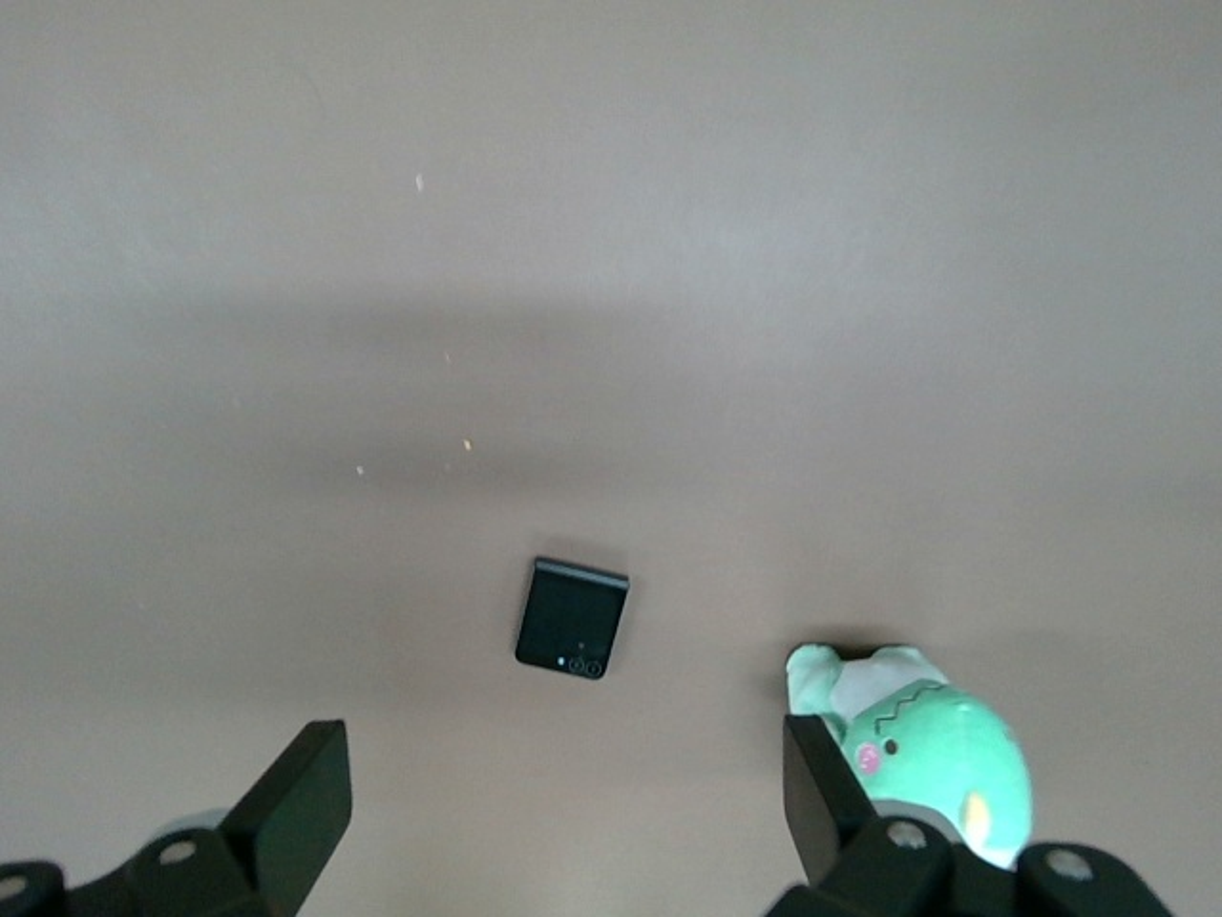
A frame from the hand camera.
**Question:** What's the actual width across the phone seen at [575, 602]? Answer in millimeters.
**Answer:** 68 millimeters

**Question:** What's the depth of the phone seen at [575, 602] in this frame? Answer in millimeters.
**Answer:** 546 millimeters

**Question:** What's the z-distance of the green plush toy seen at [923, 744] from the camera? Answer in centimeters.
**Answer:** 41 centimeters

